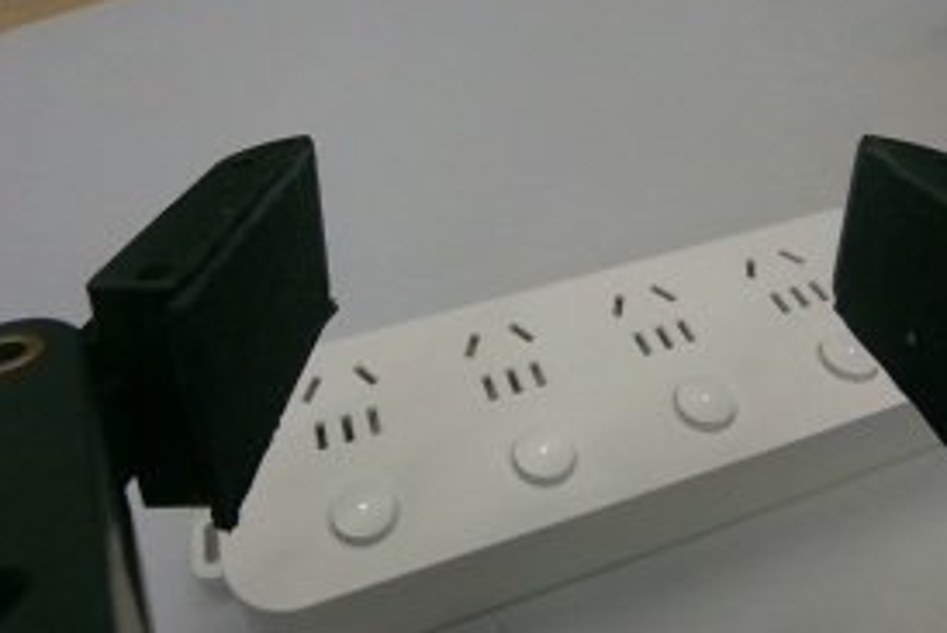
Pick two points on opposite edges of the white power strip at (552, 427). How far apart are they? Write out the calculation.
Actual size ~ 7.2 cm
Opposite edges: (509, 297), (599, 566)
Size in pixels = sqrt((599 - 509)**2 + (566 - 297)**2) = 284 px
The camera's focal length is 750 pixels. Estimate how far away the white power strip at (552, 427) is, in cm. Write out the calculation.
Distance = focal length * actual size / size in pixels = 750 * 7.2 / 284 = 19.0 cm
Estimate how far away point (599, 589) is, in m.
0.18
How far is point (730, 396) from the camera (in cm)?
18.5
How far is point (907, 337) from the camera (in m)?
0.09
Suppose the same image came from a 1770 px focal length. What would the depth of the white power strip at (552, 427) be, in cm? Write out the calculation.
Distance = focal length * actual size / size in pixels = 1770 * 7.2 / 284 = 44.9 cm
